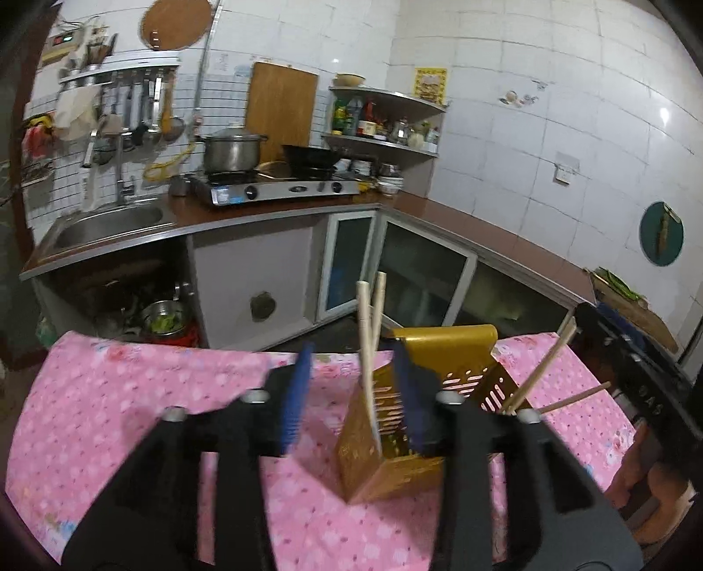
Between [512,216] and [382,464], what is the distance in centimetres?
159.8

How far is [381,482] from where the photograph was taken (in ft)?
0.52

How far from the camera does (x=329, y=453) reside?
246mm

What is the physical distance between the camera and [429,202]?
161.7cm

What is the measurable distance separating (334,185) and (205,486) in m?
1.16

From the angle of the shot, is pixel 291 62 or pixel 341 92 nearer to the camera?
pixel 291 62

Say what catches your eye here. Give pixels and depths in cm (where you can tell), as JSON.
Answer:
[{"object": "L-shaped brown countertop", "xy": [483, 229]}, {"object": "black wok", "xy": [312, 157], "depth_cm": 113.9}, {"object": "two-burner gas stove", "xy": [281, 189], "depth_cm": 97.1}, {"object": "steel sink", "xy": [110, 220]}, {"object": "steel pot", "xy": [231, 152], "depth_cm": 85.7}, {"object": "yellow slotted utensil holder", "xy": [396, 439], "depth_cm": 27.4}]

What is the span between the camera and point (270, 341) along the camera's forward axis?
1.22 m

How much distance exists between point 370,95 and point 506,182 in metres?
0.96

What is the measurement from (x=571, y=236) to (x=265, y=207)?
1.54 m

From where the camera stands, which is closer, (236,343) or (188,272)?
(188,272)

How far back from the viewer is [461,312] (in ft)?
3.81

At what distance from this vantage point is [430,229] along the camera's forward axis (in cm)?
114.4

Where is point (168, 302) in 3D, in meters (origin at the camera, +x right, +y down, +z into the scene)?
(-0.767, 0.095, 0.950)

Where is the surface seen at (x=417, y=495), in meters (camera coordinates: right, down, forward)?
(0.069, 0.224, 0.211)

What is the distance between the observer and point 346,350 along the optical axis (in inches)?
55.09

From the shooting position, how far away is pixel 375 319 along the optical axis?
18.6cm
